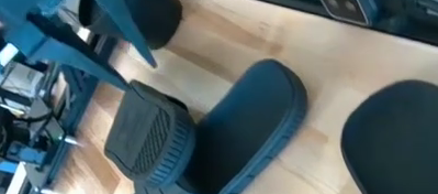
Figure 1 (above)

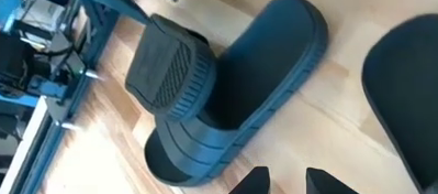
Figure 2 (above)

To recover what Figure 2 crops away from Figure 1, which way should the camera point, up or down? Up
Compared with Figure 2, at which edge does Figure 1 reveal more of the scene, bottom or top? Top
